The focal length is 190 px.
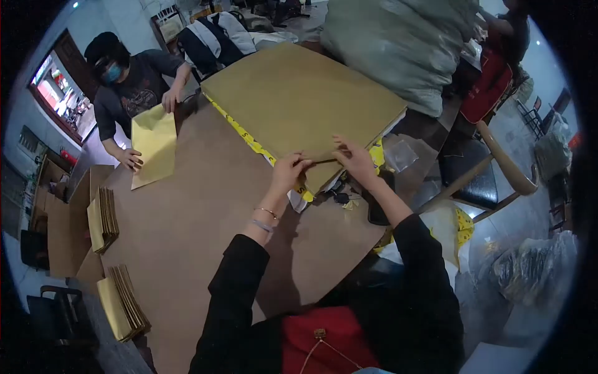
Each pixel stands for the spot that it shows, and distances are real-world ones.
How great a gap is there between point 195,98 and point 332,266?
2.923ft

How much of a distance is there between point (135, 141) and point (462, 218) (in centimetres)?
157.2

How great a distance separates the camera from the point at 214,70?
90.2 cm

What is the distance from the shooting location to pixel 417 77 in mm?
530

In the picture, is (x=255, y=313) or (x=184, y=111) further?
(x=184, y=111)

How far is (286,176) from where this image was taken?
435mm

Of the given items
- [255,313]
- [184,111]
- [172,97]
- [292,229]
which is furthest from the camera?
[184,111]

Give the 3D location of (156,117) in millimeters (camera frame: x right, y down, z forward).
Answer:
(-591, -315, 623)

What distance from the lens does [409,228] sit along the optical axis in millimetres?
358

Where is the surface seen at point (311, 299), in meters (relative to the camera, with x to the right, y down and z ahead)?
(0.045, 0.275, 0.425)

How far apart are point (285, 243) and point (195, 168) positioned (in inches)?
17.66

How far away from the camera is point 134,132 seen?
604 mm

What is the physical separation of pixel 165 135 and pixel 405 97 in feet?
3.17

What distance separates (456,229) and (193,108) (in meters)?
1.46

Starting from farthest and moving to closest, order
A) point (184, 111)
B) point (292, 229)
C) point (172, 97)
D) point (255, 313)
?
point (184, 111) > point (172, 97) > point (292, 229) > point (255, 313)

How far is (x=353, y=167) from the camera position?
0.41m

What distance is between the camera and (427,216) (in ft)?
2.84

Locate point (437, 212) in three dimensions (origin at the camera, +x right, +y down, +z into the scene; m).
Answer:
(0.799, 0.124, 0.835)

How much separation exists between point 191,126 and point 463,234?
1473 mm

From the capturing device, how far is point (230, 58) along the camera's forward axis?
0.90m

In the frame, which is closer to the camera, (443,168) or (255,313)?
(255,313)

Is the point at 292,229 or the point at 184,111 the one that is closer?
the point at 292,229

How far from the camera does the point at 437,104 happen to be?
22.64 inches
